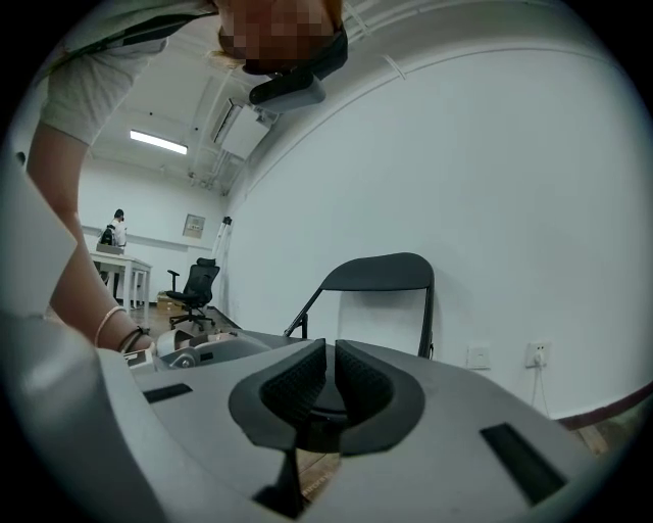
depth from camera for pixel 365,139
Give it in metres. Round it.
Maybe 0.8 metres.
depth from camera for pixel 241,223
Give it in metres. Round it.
Maybe 2.3 metres.
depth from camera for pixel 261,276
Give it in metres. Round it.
Maybe 1.6 metres.
